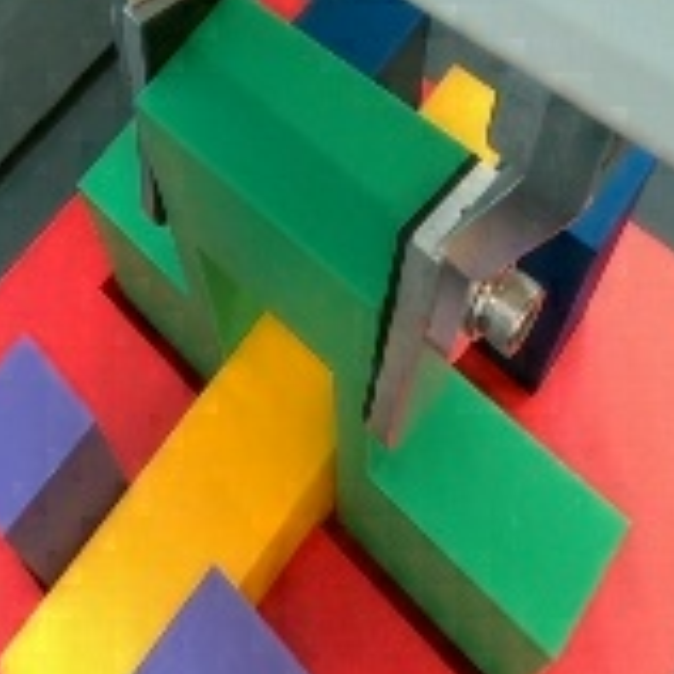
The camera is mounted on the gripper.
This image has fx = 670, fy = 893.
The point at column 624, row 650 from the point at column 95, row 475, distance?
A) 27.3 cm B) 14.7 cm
B
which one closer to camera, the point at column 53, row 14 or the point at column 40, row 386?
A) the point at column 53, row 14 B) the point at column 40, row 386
B
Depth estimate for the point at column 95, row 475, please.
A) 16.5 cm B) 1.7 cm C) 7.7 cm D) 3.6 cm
A
